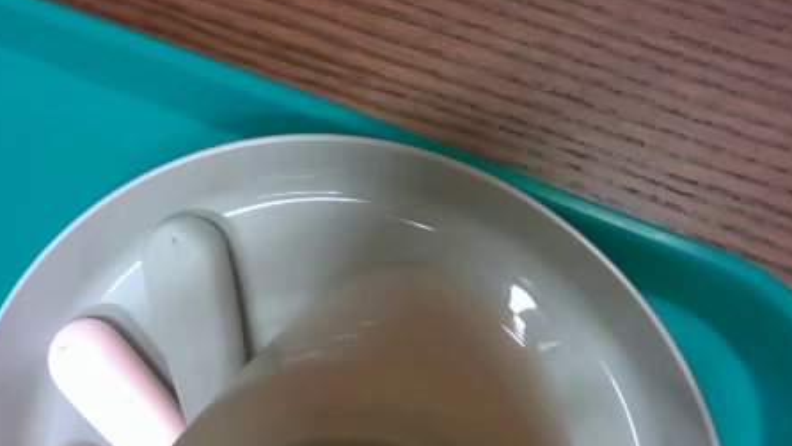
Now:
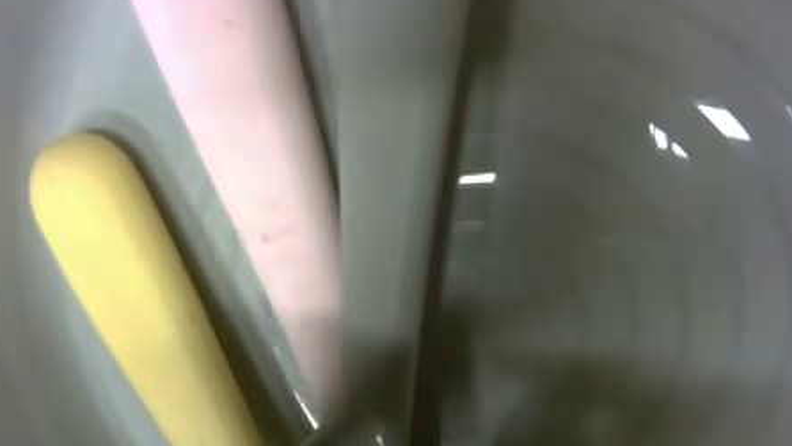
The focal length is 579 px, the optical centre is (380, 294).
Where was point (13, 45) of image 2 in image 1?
[6, 428]
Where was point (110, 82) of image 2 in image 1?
[67, 433]
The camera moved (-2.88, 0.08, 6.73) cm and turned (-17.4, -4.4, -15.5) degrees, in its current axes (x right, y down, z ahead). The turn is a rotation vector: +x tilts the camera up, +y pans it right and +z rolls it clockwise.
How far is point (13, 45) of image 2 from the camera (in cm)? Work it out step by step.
In image 1: (6, 428)
Lens distortion: small
With the camera's turn undone = (6, 428) rotated by (17.4, 4.4, 15.5) degrees = (67, 156)
Disparity in y = 156 - 45 = 111 px
Pixels from centre = 156 - 294 = -138 px
Depth = (focal length * move down - pixels from centre * move ahead) / disparity = (579 * 0.08 - (-138) * 6.73) / 111 = (46.32 - (-928.74)) / 111 = 975.06 / 111 = 8.8 cm
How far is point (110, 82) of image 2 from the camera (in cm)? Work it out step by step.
In image 1: (67, 433)
Lens distortion: small
With the camera's turn undone = (67, 433) rotated by (17.4, 4.4, 15.5) degrees = (122, 176)
Disparity in y = 176 - 82 = 94 px
Pixels from centre = 176 - 294 = -118 px
Depth = (focal length * move down - pixels from centre * move ahead) / disparity = (579 * 0.08 - (-118) * 6.73) / 94 = (46.32 - (-794.14)) / 94 = 840.46 / 94 = 8.9 cm
